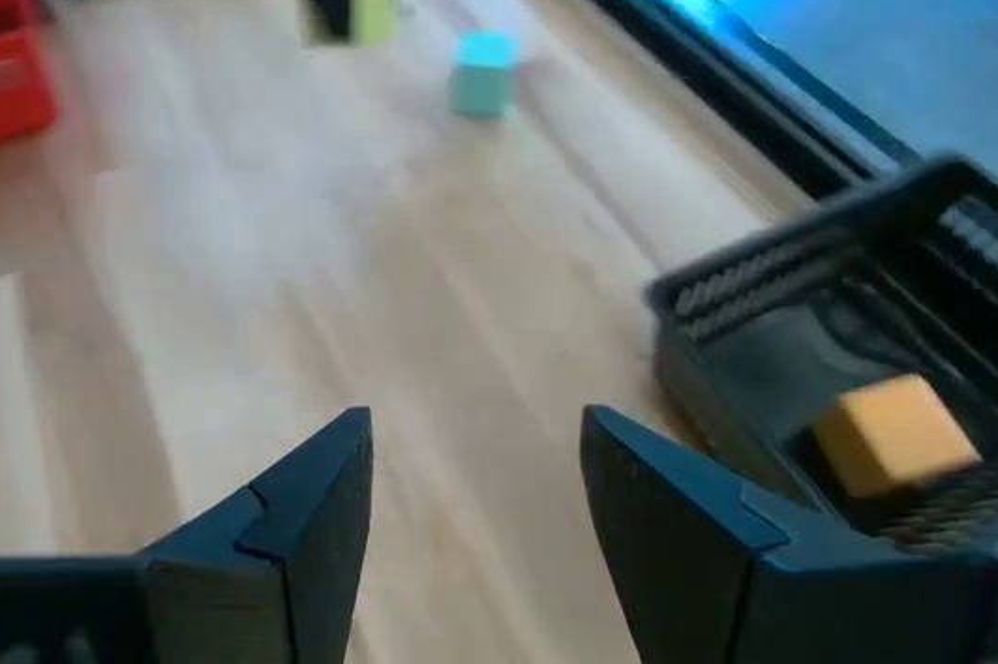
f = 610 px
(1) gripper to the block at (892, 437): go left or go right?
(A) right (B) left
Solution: (A) right
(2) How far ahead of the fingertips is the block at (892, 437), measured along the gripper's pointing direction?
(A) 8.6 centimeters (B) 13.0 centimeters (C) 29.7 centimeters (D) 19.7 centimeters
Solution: (A) 8.6 centimeters
